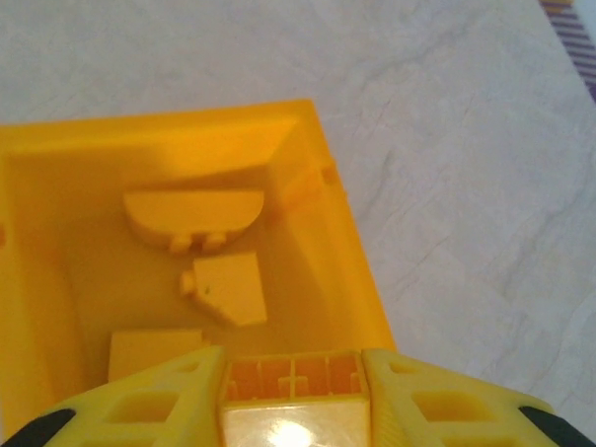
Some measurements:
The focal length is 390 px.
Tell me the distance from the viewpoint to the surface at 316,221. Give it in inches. Approximately 6.4 in.
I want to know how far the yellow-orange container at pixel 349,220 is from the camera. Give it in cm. About 15.5 cm.
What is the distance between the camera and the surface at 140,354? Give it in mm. It's 170 mm away.
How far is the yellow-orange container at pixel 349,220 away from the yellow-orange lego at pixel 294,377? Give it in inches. Roughly 3.2 in.
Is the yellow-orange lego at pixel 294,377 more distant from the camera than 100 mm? No.
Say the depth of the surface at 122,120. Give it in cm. 13.0 cm.
